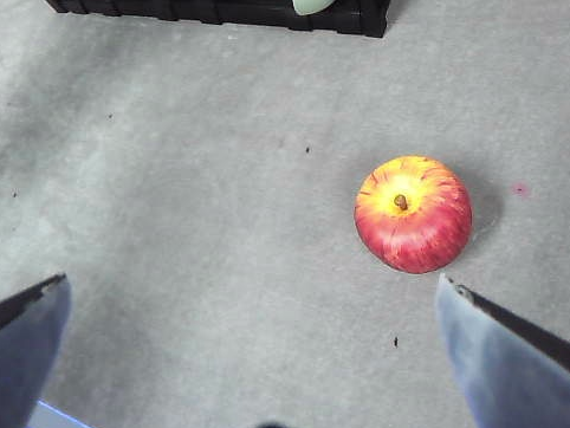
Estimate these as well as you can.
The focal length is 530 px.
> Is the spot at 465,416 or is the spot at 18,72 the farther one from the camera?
the spot at 18,72
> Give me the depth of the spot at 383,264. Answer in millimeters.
approx. 381 millimetres
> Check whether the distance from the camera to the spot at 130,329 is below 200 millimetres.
no
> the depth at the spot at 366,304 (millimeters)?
approx. 375 millimetres
